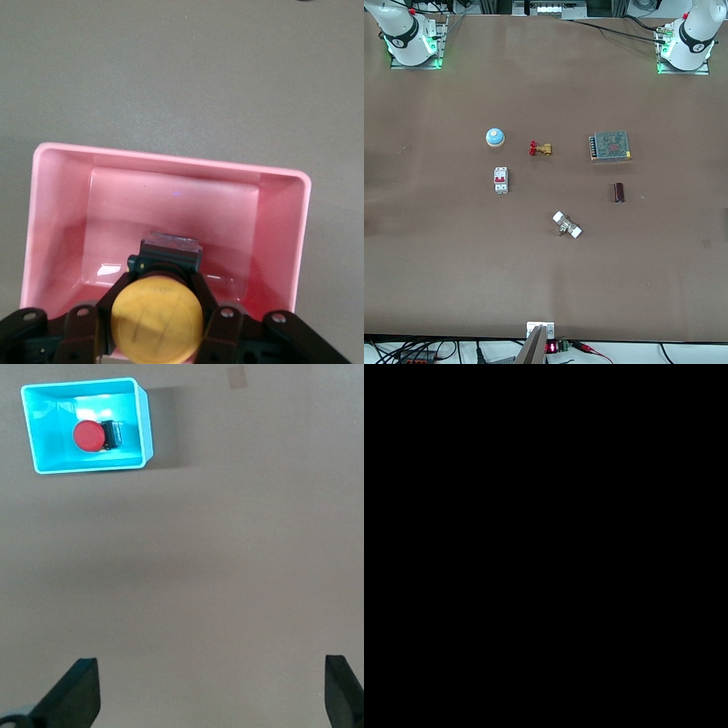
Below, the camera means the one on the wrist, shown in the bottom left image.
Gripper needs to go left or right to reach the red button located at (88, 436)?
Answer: left
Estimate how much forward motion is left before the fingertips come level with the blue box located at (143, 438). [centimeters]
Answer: Approximately 32.8 cm.
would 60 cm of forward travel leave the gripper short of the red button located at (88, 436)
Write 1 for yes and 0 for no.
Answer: 0
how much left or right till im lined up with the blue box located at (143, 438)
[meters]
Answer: Approximately 0.109 m to the left.
